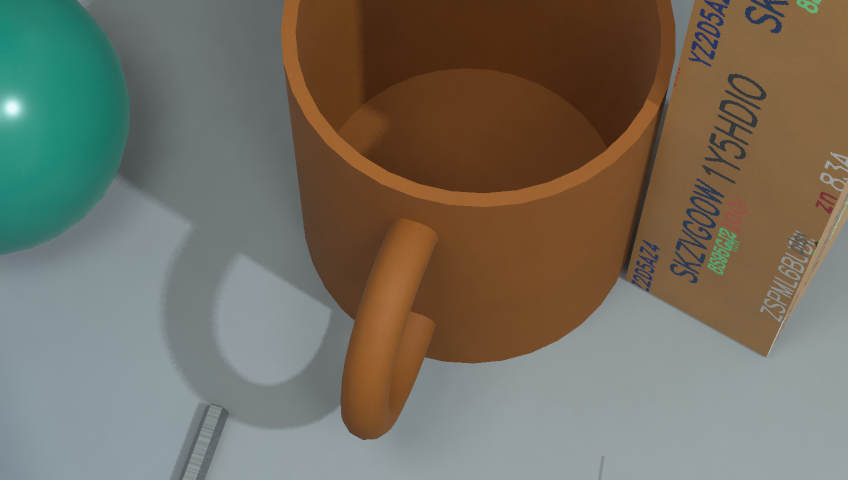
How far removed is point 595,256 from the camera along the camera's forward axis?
41.7 centimetres

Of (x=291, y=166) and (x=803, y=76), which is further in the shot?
(x=291, y=166)

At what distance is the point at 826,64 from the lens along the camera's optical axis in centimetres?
33.7

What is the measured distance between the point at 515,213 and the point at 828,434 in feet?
0.37

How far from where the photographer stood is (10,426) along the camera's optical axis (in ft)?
1.45

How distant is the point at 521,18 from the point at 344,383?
114 mm

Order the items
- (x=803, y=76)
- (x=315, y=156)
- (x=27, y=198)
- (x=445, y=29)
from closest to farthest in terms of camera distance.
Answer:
(x=803, y=76) < (x=315, y=156) < (x=27, y=198) < (x=445, y=29)

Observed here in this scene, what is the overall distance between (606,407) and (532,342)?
0.02 m

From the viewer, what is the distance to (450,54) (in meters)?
0.47

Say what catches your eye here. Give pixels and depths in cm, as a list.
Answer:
- mug (474, 134): 46.9 cm

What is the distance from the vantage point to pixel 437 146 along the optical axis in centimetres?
46.8

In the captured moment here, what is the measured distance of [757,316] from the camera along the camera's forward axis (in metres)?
0.43

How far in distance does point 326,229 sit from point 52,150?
0.06 meters

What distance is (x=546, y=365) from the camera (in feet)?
1.47

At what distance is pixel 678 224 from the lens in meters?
0.42

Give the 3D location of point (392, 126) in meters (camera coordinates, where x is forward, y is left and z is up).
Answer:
(0.470, 0.008, 0.028)

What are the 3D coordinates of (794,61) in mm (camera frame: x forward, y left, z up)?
(341, -66, 32)

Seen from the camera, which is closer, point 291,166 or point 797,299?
point 797,299
